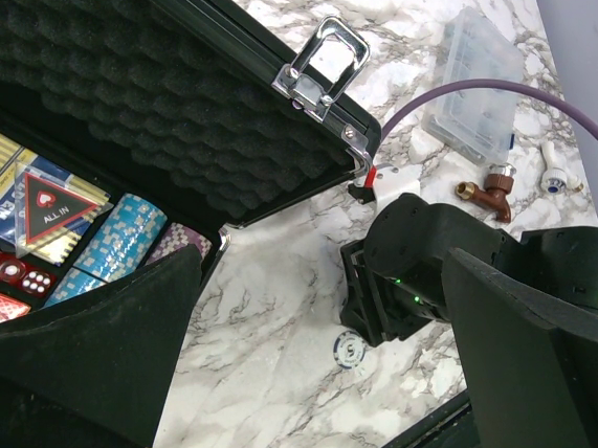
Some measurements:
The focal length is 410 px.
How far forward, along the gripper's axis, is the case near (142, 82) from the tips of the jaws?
~12.3 cm

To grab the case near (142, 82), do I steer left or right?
Left

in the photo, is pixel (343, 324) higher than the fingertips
No

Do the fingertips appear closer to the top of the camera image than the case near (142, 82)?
No

